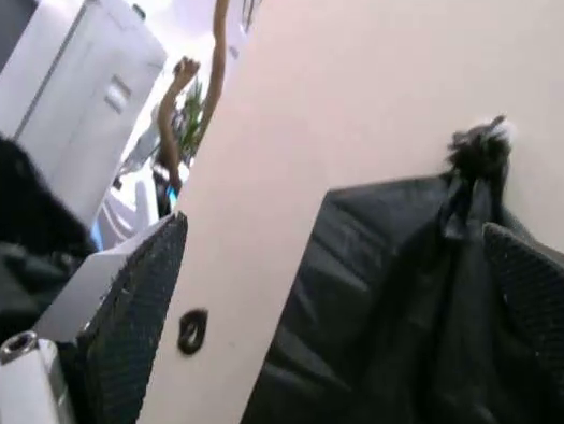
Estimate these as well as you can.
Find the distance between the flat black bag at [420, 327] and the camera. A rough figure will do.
Approximately 39 centimetres.
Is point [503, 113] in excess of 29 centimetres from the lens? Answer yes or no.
Yes.
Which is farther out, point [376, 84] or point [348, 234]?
Point [376, 84].
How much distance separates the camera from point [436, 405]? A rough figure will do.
Approximately 35 centimetres.
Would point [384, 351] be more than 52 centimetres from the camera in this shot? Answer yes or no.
No.
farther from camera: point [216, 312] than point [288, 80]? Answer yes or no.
No.
